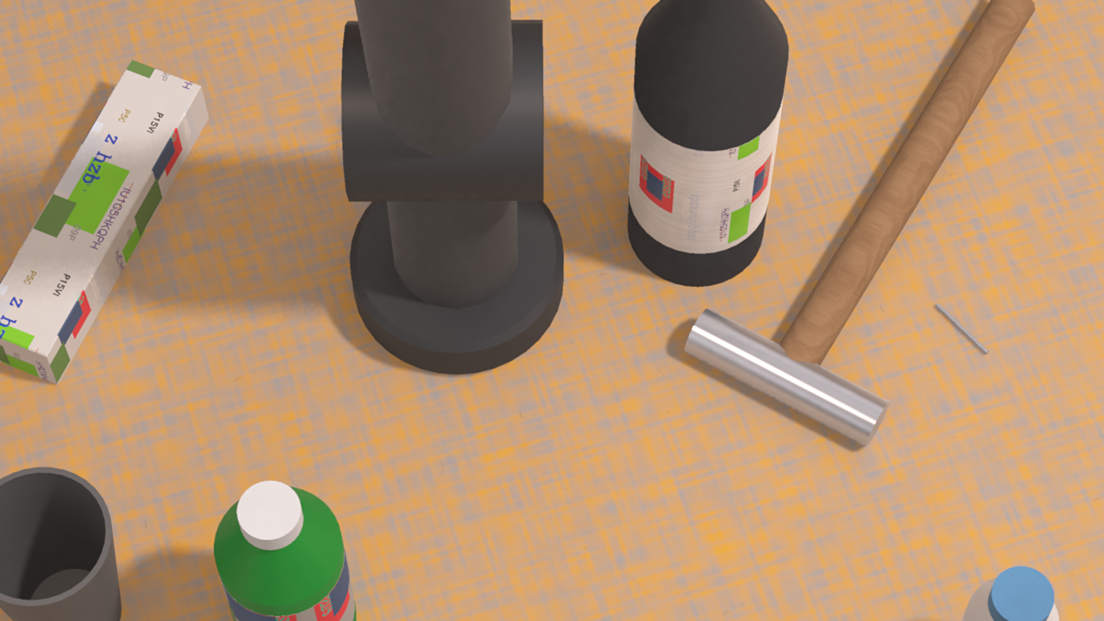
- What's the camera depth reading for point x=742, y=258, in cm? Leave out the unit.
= 148
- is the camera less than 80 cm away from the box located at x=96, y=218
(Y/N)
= N
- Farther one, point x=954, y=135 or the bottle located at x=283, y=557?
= point x=954, y=135
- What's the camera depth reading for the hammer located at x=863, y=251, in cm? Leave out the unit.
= 147
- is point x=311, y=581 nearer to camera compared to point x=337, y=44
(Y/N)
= Y
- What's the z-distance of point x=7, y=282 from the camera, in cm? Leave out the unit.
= 145
